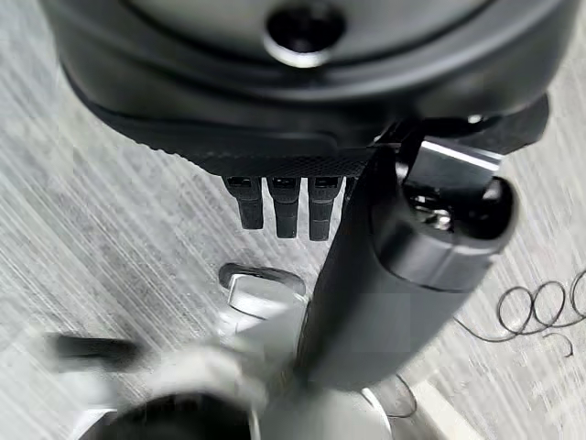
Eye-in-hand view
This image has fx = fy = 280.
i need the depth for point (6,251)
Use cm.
55.5
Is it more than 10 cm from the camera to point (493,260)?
no
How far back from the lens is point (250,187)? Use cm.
12.8
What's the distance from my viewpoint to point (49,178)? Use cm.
54.1
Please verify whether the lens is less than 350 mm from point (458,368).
no
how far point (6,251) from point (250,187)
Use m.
0.725
